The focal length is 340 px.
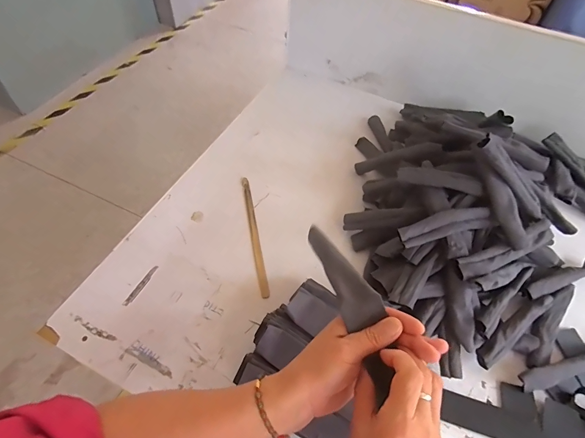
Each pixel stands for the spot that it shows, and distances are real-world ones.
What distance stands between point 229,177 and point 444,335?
0.50 metres

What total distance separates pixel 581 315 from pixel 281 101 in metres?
0.77

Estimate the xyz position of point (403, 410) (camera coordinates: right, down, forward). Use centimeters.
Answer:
(8.7, 14.9, 26.2)

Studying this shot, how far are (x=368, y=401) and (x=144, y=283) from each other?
0.43m

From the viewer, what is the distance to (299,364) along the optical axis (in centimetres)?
32.4

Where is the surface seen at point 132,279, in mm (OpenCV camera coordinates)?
(-276, 104, 580)

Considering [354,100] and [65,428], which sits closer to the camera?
[65,428]

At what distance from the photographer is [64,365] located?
1215 millimetres

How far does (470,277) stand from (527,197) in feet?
0.57

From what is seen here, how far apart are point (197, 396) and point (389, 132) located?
722mm

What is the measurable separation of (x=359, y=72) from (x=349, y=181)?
0.40 meters

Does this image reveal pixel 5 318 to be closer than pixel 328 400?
No

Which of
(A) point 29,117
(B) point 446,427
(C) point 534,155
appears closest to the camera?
(B) point 446,427

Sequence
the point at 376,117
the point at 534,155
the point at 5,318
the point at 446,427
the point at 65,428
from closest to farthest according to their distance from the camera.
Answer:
the point at 65,428 < the point at 446,427 < the point at 534,155 < the point at 376,117 < the point at 5,318

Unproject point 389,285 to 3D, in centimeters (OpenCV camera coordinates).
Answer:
(15.5, 10.6, 53.4)

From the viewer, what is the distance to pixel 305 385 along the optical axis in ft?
1.02

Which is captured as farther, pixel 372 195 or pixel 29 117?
pixel 29 117

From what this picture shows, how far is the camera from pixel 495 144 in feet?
1.66

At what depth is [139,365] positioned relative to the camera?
0.51 meters

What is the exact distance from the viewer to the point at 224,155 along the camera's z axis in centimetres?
74.7

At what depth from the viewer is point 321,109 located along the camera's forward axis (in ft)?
2.87

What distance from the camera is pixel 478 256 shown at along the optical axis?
0.52 m

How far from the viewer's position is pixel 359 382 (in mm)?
318
